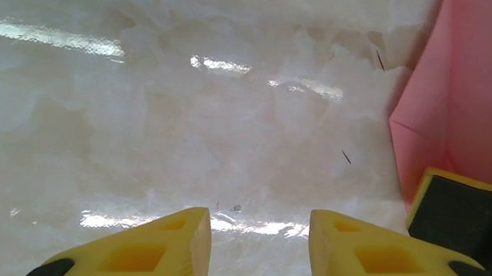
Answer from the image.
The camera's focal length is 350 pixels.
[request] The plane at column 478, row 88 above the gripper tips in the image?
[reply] Yes.
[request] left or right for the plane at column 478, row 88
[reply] Right.
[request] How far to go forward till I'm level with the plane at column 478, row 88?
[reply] 11.5 centimeters.
